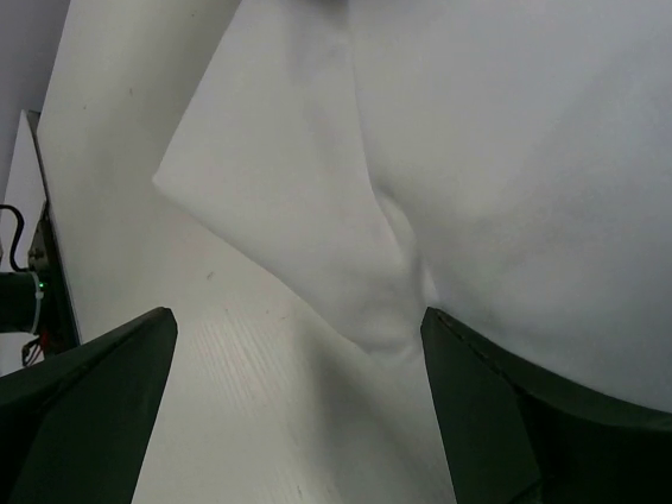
1. Can you tell how far the spot at x=647, y=376 is from the camera? [mm] Reply in plain English.
Close to 113 millimetres.
2. what is distance of the spot at x=257, y=216 to the camera
[mm] Reply in plain English.
That's 193 millimetres.
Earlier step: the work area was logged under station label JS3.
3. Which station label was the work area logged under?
JS3
4. Estimate how far from the lens the point at x=508, y=131 is. [mm] Reply in plain English.
Close to 142 millimetres.
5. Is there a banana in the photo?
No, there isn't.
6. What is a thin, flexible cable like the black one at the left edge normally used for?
It is normally used to carry electrical power or signals.
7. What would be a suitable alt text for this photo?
A close-up from a gripper camera of white fabric lying on a pale surface, with dark gripper fingers at the bottom.
8. Give an estimate of the distance between the spot at x=647, y=376 and the point at x=508, y=131. [mm] Reply in plain English.
It's about 76 millimetres.
